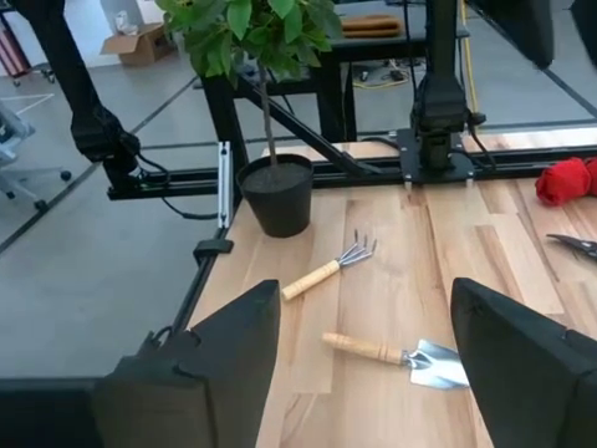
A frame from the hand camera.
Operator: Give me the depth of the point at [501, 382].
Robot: That's 0.08 meters.
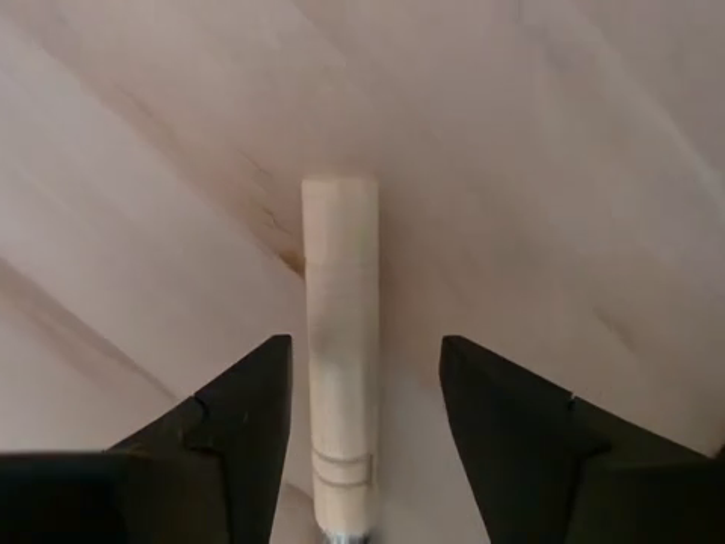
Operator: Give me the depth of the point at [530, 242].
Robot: That's 0.13 meters.
